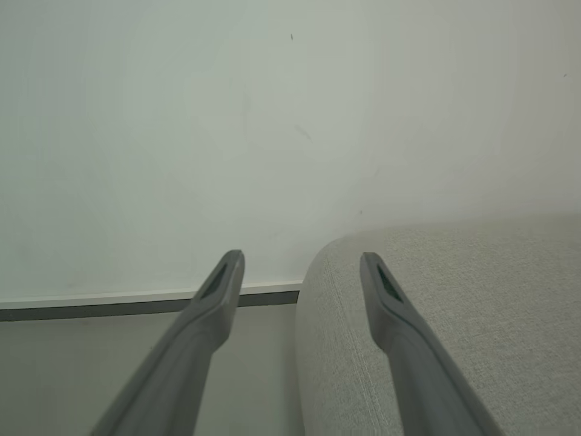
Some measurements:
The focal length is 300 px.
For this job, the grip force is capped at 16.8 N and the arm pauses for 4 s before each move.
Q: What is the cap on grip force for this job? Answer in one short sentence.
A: The grip force is capped at 16.8 N.
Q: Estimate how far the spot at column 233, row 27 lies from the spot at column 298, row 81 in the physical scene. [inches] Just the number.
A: 5.2
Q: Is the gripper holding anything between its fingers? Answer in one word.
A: No
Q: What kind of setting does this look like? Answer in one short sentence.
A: It looks like an indoor room with a plain pale wall and a grey floor.
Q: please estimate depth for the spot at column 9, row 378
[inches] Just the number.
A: 22.4
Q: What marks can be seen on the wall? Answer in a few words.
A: A few small dark scuffs and specks
